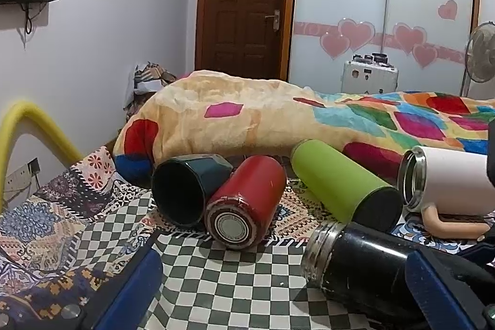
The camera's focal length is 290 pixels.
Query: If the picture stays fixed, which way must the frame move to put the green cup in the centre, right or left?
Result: Right.
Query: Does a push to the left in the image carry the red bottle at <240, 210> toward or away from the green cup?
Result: Away from.
